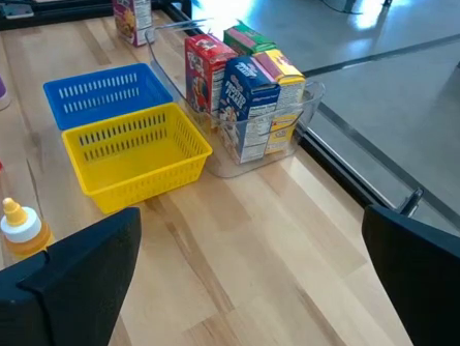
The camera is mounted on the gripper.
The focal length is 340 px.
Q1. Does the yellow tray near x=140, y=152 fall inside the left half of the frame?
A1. yes

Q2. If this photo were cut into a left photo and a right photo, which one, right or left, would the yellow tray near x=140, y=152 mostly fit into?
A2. left

